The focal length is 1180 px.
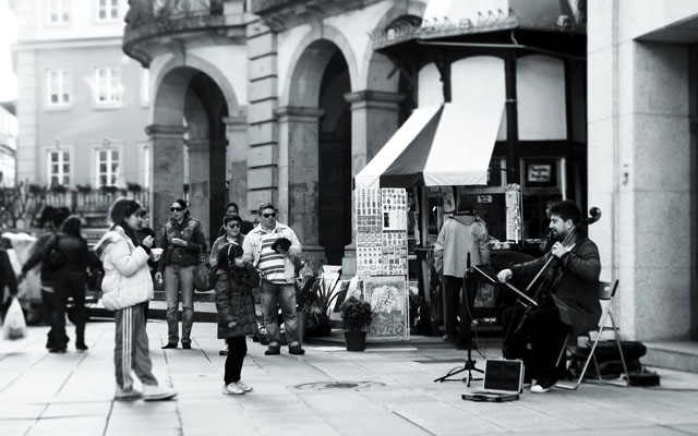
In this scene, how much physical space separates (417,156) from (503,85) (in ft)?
5.95

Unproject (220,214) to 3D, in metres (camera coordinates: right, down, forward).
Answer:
(-3.65, -0.11, 33.47)

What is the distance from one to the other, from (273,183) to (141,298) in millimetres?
16017

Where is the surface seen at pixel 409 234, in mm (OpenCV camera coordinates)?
(918, 256, 17828)

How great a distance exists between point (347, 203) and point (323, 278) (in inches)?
440

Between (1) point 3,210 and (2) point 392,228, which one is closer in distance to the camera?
(2) point 392,228

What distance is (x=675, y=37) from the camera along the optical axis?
45.1ft

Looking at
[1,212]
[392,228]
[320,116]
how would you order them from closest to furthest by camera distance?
[392,228]
[320,116]
[1,212]

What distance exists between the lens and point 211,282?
11883 mm

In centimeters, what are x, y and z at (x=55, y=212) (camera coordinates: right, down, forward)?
(-412, -8, 1647)

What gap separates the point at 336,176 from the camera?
29.2m

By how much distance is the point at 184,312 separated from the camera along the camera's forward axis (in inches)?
640

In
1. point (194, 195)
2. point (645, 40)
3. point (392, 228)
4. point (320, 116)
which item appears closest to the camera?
point (645, 40)

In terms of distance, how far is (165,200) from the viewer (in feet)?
103

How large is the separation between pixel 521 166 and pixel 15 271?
7.48 meters

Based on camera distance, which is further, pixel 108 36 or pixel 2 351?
pixel 108 36

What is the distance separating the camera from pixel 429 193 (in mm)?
17812

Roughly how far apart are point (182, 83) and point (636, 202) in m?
19.1

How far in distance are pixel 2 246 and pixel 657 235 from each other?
760 centimetres

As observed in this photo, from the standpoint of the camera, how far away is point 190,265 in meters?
16.3

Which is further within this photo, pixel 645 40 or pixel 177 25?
pixel 177 25

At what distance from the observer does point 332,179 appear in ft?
95.9

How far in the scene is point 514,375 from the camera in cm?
1065
